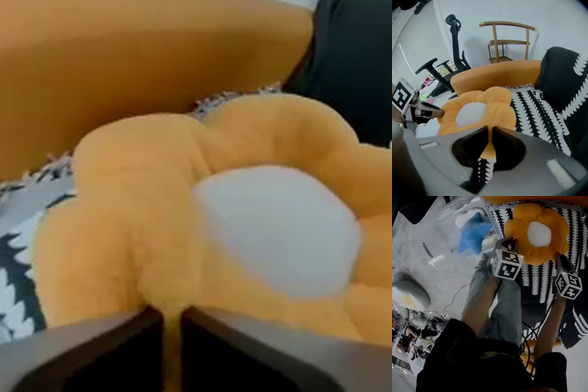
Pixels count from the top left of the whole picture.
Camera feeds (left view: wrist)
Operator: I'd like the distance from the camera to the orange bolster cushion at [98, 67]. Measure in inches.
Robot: Roughly 7.7 in.
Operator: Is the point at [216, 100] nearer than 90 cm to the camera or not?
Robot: Yes.
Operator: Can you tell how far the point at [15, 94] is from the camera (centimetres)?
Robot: That's 16.1 cm.
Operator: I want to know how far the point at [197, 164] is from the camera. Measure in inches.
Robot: Close to 7.6 in.
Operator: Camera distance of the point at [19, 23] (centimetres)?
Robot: Its depth is about 13.6 cm.
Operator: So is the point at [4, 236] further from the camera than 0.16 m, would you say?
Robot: Yes.
